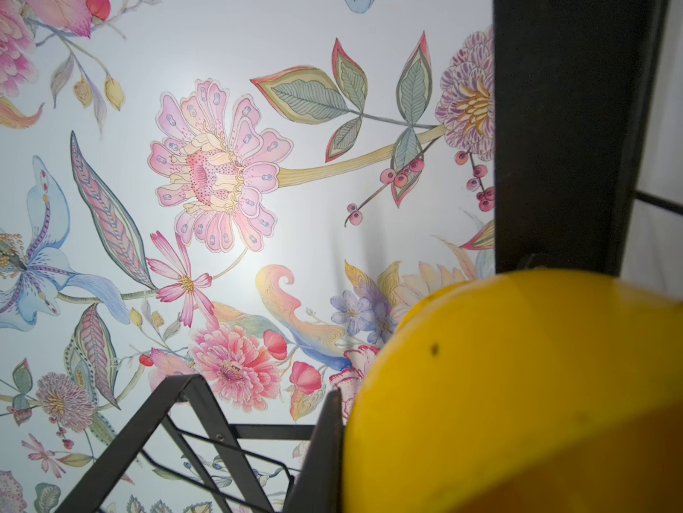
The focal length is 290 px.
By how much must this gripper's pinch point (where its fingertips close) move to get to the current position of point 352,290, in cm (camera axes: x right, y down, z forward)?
(1.0, -1.5, 20.3)

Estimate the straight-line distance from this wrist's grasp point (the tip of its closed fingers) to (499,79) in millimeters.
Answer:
118

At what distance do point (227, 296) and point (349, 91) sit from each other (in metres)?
0.236

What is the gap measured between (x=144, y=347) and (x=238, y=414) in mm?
143

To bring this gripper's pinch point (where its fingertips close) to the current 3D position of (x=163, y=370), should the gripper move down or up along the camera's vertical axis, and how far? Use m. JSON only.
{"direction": "down", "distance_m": 0.090}

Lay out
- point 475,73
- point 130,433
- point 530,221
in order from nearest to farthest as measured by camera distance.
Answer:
point 530,221, point 130,433, point 475,73

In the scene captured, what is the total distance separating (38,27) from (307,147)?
259mm

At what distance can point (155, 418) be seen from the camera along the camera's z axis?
144 mm

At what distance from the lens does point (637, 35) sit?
3.32 inches

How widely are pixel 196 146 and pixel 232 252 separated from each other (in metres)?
0.102

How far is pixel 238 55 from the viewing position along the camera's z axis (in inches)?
9.51

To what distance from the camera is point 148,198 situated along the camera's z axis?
0.993 ft

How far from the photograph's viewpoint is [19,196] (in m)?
0.326

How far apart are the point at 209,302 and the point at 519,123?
1.090 ft

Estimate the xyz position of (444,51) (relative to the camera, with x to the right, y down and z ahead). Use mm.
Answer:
(80, -149, 214)

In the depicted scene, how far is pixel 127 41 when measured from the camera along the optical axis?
250 millimetres

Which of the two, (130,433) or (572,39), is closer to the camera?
(572,39)

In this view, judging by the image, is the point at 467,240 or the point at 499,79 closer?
the point at 499,79

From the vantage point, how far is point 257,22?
0.231 meters

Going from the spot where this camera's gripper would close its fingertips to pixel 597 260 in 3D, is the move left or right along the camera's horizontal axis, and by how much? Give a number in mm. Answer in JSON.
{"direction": "right", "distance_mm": 105}

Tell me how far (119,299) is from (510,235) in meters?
0.415

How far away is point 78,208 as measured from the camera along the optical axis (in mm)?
320

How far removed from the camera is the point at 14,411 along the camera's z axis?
18.26 inches

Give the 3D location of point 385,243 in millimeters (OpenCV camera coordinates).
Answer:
(43, -13, 276)

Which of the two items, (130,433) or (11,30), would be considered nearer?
(130,433)

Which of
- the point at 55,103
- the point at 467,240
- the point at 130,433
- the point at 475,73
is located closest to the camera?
the point at 130,433

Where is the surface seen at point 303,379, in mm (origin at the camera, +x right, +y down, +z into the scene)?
(-45, 137, 353)
